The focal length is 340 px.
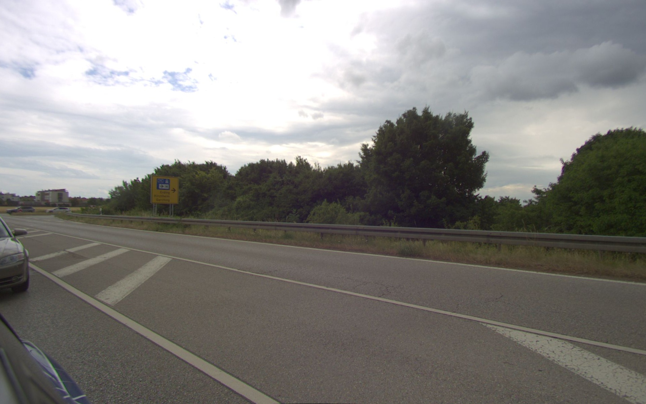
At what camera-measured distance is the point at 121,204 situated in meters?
46.1

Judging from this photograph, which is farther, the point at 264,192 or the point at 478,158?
the point at 264,192

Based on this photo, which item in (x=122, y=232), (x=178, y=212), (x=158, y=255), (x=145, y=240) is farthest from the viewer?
(x=178, y=212)

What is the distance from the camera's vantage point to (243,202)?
2998cm

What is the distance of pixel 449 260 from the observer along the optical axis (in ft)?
27.3

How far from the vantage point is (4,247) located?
562 centimetres

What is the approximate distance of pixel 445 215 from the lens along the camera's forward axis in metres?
19.7

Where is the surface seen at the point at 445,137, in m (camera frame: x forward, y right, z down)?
(20.25, 7.72, -3.73)

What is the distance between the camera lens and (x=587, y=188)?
11376 mm

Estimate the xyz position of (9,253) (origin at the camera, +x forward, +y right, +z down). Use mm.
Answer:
(5519, -5075, 838)

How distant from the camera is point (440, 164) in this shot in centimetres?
1998

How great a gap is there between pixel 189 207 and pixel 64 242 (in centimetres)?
2081

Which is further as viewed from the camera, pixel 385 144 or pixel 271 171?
pixel 271 171

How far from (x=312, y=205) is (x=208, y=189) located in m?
15.4

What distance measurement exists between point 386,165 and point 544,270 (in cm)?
1497

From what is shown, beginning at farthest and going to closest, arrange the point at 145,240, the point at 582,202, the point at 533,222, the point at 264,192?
the point at 264,192 → the point at 145,240 → the point at 533,222 → the point at 582,202

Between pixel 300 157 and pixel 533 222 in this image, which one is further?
pixel 300 157

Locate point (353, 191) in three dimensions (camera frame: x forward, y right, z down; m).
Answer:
(26.29, 2.74, -0.70)

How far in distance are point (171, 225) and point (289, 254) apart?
1238 cm

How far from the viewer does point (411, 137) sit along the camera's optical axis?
71.0 ft

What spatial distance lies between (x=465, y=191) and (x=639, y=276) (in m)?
17.2

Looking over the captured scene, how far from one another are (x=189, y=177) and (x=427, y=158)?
24.9m

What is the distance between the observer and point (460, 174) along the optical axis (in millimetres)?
20195
